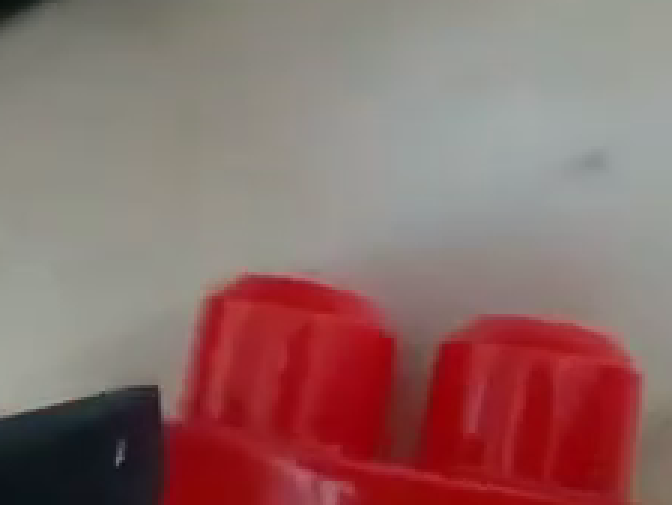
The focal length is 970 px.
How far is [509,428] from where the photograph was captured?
0.370 feet

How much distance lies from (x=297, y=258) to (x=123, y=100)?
0.035 metres

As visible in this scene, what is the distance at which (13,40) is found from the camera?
144 mm

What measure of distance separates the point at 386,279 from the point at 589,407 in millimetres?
36

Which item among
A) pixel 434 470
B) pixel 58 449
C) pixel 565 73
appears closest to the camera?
pixel 58 449

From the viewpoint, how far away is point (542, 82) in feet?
0.444

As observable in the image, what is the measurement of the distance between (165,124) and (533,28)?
54 mm

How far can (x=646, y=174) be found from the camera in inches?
5.26

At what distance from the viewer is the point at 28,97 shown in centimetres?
14.4

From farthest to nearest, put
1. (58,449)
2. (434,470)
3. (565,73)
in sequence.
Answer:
(565,73) → (434,470) → (58,449)

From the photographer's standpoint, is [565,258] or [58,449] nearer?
[58,449]

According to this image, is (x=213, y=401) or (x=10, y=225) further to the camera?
(x=10, y=225)

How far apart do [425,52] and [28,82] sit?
59mm

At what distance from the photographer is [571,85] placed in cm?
13.5

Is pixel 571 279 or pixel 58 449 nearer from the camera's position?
pixel 58 449

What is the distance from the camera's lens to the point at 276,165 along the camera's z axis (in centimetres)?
13.9

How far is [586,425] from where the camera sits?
0.113 meters

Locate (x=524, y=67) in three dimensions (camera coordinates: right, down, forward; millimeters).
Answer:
(26, -26, 136)

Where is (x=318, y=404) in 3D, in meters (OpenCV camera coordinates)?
(-0.002, 0.019, 0.117)

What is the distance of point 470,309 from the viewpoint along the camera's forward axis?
136 millimetres

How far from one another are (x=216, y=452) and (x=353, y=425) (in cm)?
1.8

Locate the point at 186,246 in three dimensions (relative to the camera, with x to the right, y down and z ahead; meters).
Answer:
(-0.022, -0.001, 0.141)
